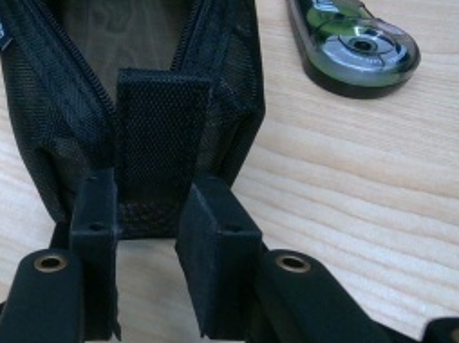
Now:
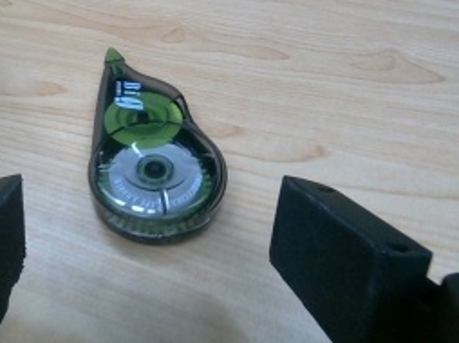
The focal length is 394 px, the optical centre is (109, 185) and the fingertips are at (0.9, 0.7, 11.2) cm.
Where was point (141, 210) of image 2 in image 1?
[366, 64]
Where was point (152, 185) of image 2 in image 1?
[365, 53]
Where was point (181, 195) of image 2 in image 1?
[394, 57]
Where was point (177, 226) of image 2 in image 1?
[390, 77]
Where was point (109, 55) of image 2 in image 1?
out of view
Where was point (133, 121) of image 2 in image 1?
[332, 19]
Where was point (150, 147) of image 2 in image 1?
[352, 34]
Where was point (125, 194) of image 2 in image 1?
[351, 56]
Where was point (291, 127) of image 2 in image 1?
[446, 33]
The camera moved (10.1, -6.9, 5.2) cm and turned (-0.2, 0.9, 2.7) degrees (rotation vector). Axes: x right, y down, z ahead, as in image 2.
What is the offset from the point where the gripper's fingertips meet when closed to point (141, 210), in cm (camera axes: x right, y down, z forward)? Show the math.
Match in image 1: (366, 64)
Lens distortion: small
Without the rotation = (366, 64) rotated by (0.2, -0.9, -2.7) degrees = (352, 52)
Parallax in x = 352 - 141 = 211 px
Pixels from centre = 352 - 109 = 243 px
Depth = (focal length * move right - pixels from centre * move ahead) / parallax = (394 * 10.1 - 243 * 5.2) / 211 = (3979.4 - 1263.6) / 211 = 2715.8 / 211 = 12.9 cm
Right of the camera = (x - centre x) * depth / focal length = (141 - 109) * 12.9 / 394 = 1.0 cm
Down from the camera = (y - centre y) * depth / focal length = (210 - 185) * 12.9 / 394 = 0.8 cm
Offset = (right, down, depth) - fingertips = (1.0, 0.8, 12.9) - (0.9, 0.7, 11.2) = (0.1, 0.1, 1.7) cm
Would the fingertips close on that exact spot? no
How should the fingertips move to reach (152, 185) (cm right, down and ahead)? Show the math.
Match in image 1: (365, 53)
Lens distortion: small
Without the rotation = (365, 53) rotated by (0.2, -0.9, -2.7) degrees = (350, 41)
Parallax in x = 350 - 152 = 198 px
Pixels from centre = 350 - 109 = 241 px
Depth = (focal length * move right - pixels from centre * move ahead) / parallax = (394 * 10.1 - 241 * 5.2) / 198 = (3979.4 - 1253.2) / 198 = 2726.2 / 198 = 13.8 cm
Right of the camera = (x - centre x) * depth / focal length = (152 - 109) * 13.8 / 394 = 1.5 cm
Down from the camera = (y - centre y) * depth / focal length = (185 - 185) * 13.8 / 394 = 0.0 cm
Offset = (right, down, depth) - fingertips = (1.5, 0.0, 13.8) - (0.9, 0.7, 11.2) = (0.6, -0.7, 2.6) cm
Would the fingertips close on that exact spot? no
